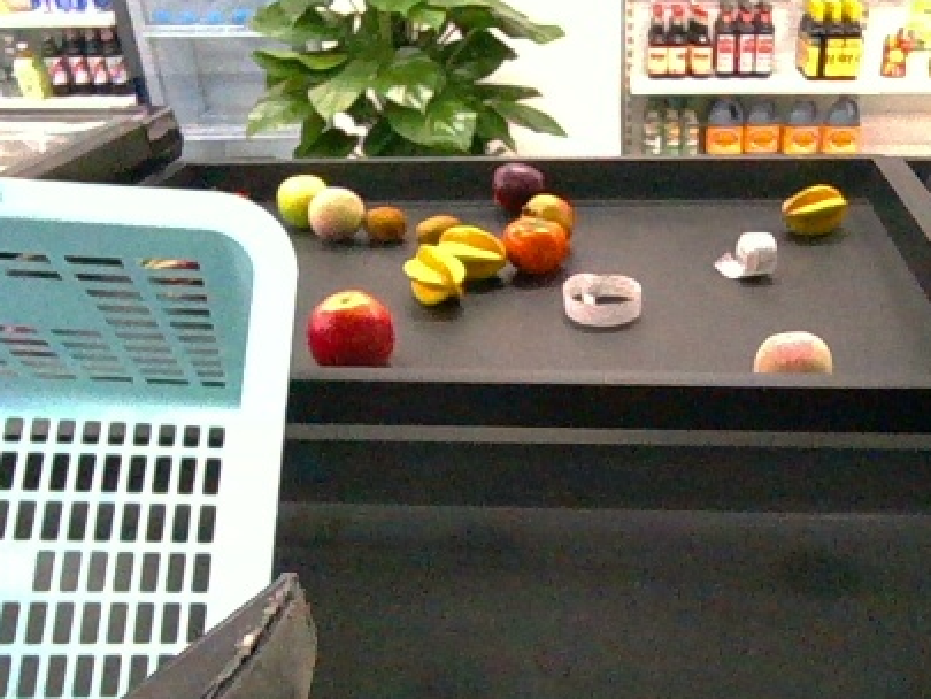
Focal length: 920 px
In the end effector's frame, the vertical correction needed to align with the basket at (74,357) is 14.2 cm down.
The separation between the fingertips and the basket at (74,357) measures 44.1 cm.
